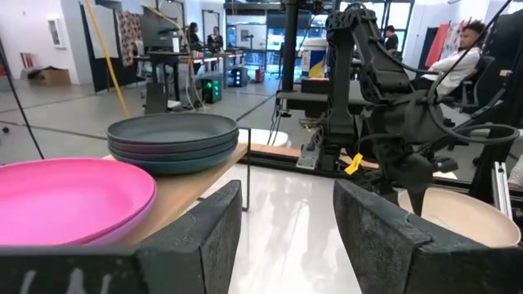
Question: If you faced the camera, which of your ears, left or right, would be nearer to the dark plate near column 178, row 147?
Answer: Right.

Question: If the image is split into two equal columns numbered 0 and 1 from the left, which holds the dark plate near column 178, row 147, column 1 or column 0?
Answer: Column 0.

